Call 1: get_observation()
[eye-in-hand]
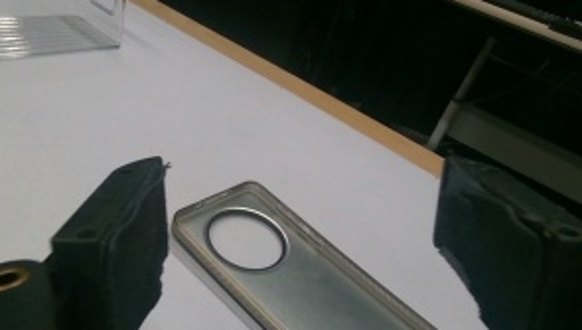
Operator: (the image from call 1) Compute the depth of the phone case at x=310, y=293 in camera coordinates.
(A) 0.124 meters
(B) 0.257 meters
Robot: (B) 0.257 meters
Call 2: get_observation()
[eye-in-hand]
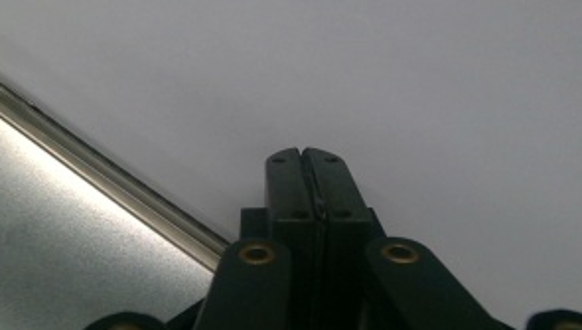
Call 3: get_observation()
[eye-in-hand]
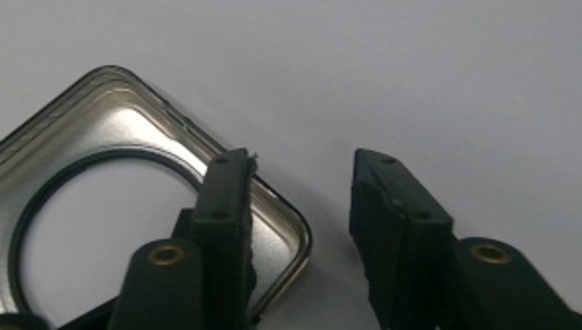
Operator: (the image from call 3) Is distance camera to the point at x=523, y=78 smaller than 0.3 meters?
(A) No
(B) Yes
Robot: (B) Yes
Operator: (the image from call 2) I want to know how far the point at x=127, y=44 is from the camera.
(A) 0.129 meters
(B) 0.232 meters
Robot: (A) 0.129 meters
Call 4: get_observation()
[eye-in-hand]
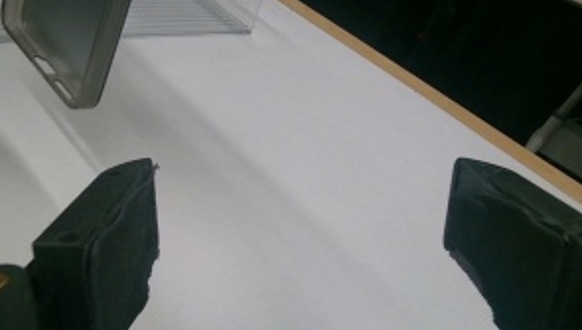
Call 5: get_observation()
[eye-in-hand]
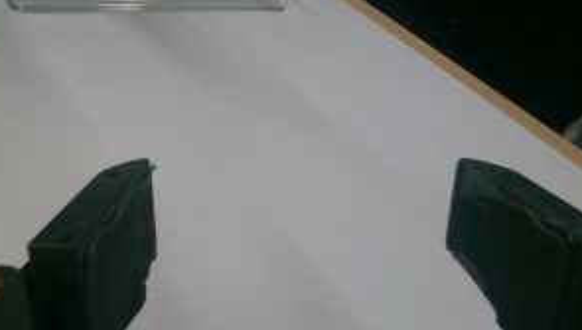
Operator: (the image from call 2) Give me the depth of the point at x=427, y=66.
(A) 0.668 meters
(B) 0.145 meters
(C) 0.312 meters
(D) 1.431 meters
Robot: (B) 0.145 meters
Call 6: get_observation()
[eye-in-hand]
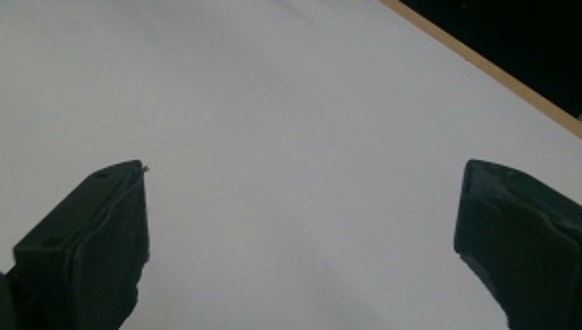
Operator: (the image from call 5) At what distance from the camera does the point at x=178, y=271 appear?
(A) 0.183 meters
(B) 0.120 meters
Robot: (A) 0.183 meters
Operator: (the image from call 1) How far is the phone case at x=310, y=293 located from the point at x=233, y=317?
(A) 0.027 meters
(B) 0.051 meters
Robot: (B) 0.051 meters
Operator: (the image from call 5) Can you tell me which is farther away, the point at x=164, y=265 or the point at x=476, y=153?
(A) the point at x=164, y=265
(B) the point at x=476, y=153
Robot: (B) the point at x=476, y=153
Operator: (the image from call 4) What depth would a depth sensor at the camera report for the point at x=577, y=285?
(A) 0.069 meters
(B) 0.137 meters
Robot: (A) 0.069 meters
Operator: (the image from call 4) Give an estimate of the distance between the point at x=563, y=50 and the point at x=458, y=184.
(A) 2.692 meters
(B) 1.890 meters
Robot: (B) 1.890 meters
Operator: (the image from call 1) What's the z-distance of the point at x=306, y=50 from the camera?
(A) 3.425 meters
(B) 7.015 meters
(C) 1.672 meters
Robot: (C) 1.672 meters
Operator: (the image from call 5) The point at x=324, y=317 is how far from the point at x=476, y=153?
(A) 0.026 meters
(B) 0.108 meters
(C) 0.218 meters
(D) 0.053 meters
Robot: (C) 0.218 meters
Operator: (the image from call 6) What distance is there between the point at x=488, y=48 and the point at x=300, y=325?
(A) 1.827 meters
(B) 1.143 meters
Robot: (A) 1.827 meters
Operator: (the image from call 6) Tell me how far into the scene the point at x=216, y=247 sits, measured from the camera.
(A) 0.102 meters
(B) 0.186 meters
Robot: (B) 0.186 meters
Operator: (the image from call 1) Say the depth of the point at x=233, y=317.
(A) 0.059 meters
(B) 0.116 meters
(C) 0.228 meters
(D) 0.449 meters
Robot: (C) 0.228 meters
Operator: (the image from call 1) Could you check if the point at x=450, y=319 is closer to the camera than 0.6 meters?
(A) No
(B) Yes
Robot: (B) Yes
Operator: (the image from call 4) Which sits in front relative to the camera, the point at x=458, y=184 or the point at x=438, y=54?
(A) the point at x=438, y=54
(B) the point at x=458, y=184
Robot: (B) the point at x=458, y=184
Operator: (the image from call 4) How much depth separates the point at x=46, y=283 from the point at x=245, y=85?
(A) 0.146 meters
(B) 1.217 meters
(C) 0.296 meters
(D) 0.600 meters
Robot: (C) 0.296 meters
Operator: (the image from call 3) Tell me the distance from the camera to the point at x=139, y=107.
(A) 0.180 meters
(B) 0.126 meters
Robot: (B) 0.126 meters
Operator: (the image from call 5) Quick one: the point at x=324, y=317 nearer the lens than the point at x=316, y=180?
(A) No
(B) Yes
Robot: (B) Yes
